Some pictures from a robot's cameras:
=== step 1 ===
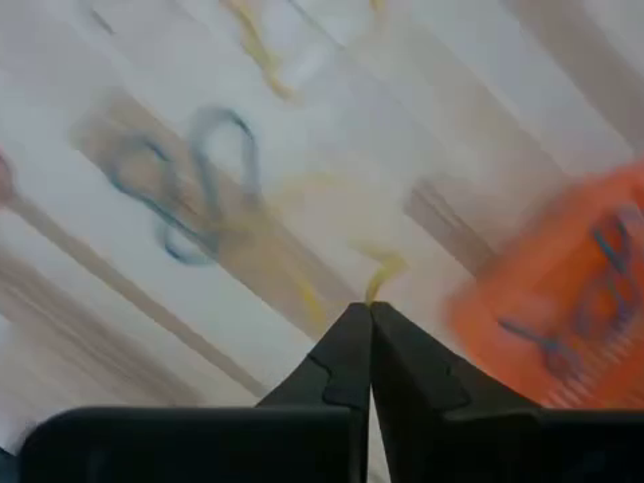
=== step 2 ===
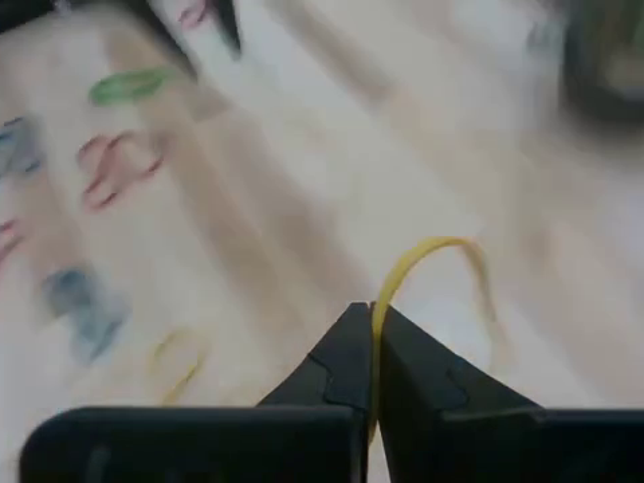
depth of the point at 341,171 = 35 cm
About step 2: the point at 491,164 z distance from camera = 34 cm
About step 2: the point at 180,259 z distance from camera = 33 cm
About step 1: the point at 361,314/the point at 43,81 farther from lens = The point at 43,81
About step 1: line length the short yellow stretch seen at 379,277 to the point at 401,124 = 9 cm
